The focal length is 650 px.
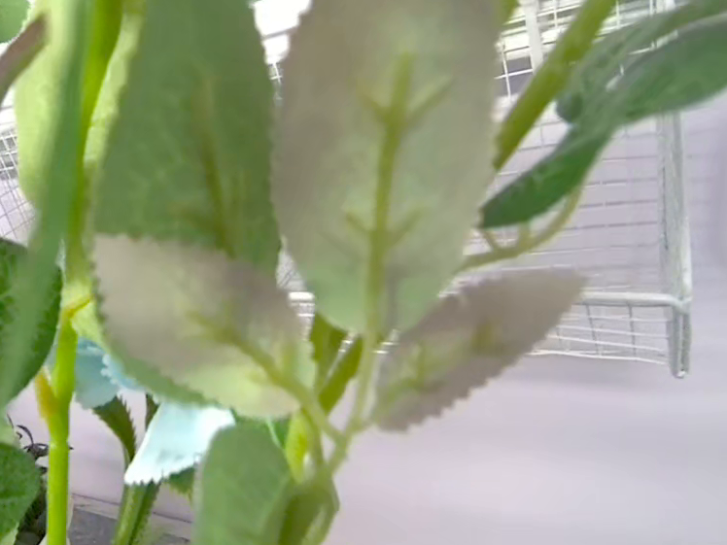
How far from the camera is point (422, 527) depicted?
1.787 feet

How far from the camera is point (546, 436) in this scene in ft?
1.580

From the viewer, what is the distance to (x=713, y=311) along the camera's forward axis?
0.419 metres

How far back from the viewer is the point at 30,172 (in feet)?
0.319

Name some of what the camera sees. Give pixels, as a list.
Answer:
- thin stem (58, 511)

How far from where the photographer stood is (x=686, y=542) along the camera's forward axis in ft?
1.538

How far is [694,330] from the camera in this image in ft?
1.397

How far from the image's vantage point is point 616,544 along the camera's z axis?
0.487 m

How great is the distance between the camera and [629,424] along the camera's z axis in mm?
458
